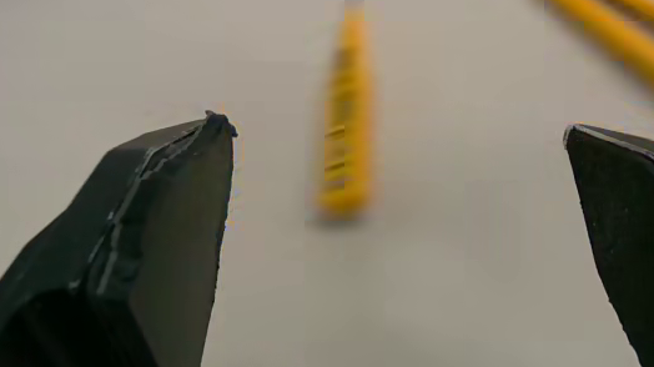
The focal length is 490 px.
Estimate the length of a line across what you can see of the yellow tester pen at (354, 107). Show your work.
Real span ≈ 1.8 cm
Edge pixels: (326, 106), (371, 109)
Span in the image = sqrt((371 - 326)^2 + (109 - 106)^2) = 45 px
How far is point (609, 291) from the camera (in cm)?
8.5
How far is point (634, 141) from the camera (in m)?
0.081
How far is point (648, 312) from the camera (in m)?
0.073
